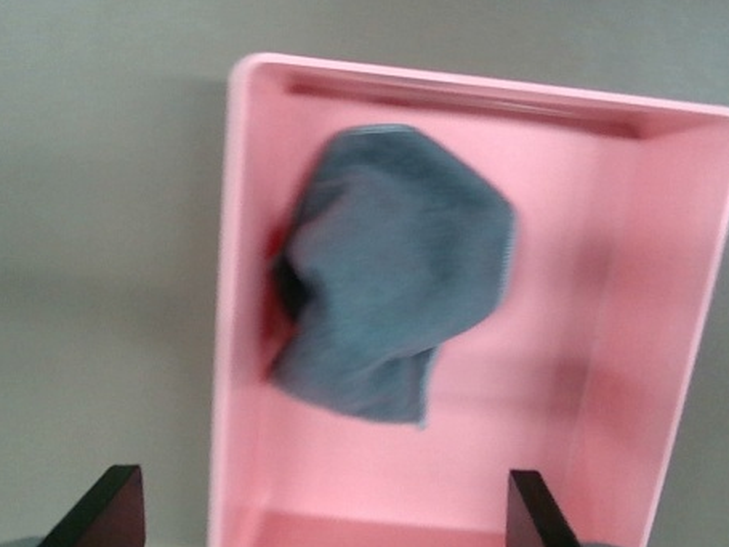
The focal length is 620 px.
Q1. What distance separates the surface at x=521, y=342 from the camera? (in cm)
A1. 41.7 centimetres

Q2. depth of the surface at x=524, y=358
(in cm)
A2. 42.0 centimetres

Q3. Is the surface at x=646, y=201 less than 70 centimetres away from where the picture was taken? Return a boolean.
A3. true

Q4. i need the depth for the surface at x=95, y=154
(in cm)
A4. 38.7 centimetres

